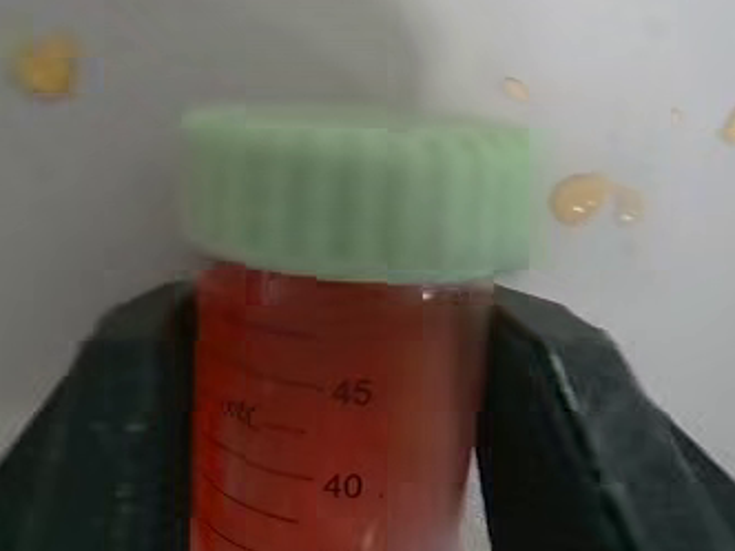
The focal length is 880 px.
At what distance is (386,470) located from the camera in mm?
90

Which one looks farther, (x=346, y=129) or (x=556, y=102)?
(x=556, y=102)

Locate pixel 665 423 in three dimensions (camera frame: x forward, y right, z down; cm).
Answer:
(7.8, 2.5, 1.2)

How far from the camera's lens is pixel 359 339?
0.086 metres

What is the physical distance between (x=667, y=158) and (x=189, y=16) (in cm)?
5.9

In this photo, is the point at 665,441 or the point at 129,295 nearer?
the point at 665,441

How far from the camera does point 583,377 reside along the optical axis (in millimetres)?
82

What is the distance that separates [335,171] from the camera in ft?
0.263

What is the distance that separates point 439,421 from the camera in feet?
0.302

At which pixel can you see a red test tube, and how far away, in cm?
[324,525], 9.0 cm

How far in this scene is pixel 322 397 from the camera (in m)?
0.087

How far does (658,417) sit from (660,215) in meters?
0.038

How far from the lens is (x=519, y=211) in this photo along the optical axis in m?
0.090

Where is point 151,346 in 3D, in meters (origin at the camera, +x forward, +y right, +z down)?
(0.082, -0.021, 0.007)

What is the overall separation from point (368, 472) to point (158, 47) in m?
0.051

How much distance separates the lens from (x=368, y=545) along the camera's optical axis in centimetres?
9.2
